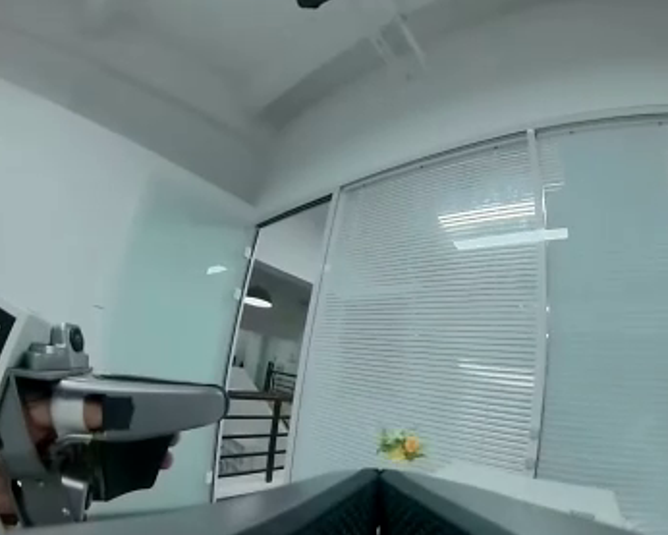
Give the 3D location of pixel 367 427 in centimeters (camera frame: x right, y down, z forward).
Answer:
(12.8, 65.9, 107.8)

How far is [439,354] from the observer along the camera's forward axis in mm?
992

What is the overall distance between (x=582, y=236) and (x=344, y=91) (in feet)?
6.768

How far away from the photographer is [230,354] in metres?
2.107

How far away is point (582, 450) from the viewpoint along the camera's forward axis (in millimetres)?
531

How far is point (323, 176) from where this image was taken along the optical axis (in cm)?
194.6

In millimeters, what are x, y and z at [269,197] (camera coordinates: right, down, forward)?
(-518, -561, 2385)

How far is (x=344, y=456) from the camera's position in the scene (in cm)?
109.8

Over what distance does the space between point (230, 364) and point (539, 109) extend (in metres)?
2.426

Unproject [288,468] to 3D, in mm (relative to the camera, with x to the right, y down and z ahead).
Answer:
(-268, 1024, 1292)

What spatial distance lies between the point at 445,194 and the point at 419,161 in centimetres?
25.5

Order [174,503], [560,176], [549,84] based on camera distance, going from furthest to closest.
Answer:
[174,503], [549,84], [560,176]

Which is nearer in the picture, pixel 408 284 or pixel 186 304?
pixel 408 284

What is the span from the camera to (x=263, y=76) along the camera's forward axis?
228.1 centimetres

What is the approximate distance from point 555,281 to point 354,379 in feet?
2.946

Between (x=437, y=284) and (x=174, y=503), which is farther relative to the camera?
(x=174, y=503)

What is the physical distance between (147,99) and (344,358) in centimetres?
239.9

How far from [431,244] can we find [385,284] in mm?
274

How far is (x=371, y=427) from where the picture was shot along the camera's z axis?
1066mm

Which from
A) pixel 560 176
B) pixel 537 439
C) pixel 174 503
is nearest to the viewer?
pixel 537 439

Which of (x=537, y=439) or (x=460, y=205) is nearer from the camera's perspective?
(x=537, y=439)

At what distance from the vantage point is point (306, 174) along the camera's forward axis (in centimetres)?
211.9

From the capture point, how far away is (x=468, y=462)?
752 mm
